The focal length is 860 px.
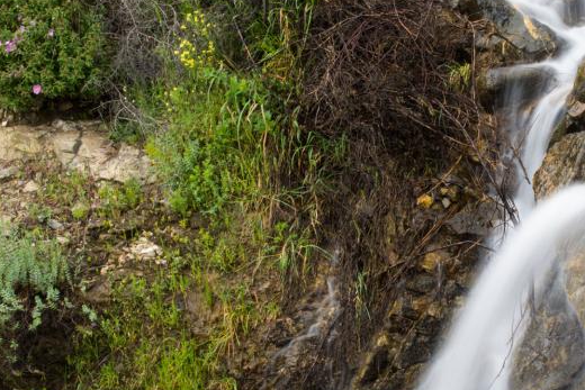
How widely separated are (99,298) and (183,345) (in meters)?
0.60

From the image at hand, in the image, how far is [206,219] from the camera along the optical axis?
5238mm

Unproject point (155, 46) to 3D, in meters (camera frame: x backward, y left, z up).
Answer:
(-5.75, 0.88, 0.98)

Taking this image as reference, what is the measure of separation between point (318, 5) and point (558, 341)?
2636 millimetres

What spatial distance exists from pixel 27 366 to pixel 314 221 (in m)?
1.74

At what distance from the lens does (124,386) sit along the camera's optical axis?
15.9 ft

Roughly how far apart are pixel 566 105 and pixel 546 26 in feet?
3.13

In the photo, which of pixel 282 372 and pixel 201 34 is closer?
pixel 282 372

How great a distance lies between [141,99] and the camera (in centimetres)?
569

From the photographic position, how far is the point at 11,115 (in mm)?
5891

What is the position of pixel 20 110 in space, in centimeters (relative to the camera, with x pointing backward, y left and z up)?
(-585, 175, 56)

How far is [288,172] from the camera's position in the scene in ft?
17.0

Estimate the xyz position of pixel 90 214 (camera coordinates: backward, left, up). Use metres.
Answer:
(-5.36, 1.20, -0.11)

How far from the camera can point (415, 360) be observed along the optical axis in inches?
182

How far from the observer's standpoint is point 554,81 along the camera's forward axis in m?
5.30

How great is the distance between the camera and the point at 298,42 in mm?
5452

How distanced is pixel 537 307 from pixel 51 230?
2856 millimetres

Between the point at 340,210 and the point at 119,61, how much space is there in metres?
1.79

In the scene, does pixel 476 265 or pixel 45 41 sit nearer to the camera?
pixel 476 265

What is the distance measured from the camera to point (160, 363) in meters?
4.82
